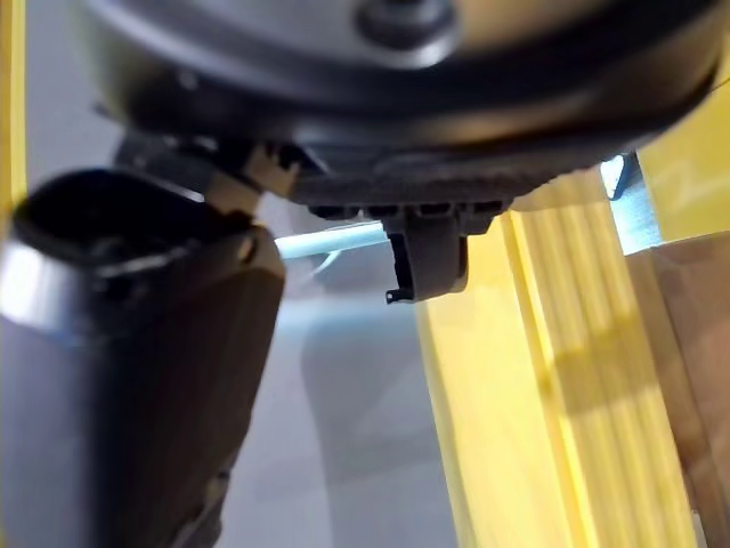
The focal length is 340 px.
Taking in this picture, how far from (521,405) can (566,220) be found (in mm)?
77

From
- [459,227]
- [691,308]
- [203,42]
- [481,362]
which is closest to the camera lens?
[203,42]

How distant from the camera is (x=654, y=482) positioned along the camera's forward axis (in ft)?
0.393

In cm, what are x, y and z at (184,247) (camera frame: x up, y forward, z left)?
(0.5, 5.1, 2.8)

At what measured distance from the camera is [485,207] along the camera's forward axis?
8.6 cm

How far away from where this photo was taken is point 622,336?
122 millimetres

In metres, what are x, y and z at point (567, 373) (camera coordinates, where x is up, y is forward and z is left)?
(-0.032, 0.121, -0.068)

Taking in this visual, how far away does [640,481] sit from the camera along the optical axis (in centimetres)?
11.9

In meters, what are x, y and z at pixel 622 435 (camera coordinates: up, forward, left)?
(-0.053, 0.119, -0.086)

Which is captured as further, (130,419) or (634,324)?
(634,324)

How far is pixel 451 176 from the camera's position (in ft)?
0.203

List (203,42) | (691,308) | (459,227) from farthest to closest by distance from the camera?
(691,308) > (459,227) > (203,42)

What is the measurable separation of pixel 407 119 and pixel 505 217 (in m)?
0.095

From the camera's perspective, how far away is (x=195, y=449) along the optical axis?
6.2 centimetres

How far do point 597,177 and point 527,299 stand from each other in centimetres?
5.1

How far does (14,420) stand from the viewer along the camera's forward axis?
45 mm

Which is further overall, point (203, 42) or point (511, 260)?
point (511, 260)

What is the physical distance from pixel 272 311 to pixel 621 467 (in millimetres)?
130

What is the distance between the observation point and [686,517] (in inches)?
4.80

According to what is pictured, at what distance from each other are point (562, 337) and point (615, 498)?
2.26 inches

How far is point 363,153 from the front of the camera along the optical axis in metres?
0.057

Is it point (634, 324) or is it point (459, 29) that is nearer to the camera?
point (459, 29)

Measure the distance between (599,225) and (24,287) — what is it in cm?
15.4
